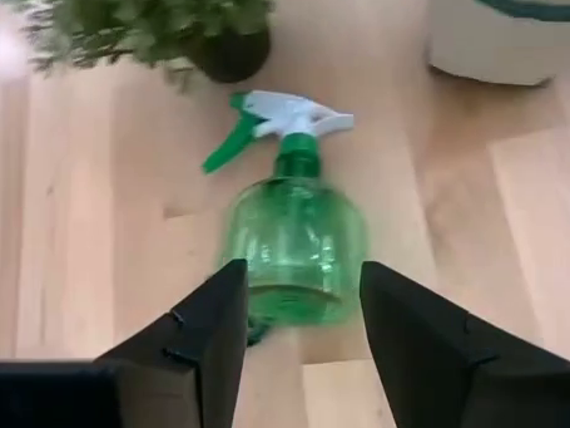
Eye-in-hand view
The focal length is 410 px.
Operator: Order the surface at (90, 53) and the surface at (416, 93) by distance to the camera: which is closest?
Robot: The surface at (90, 53).
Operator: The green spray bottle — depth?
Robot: ~20.0cm.
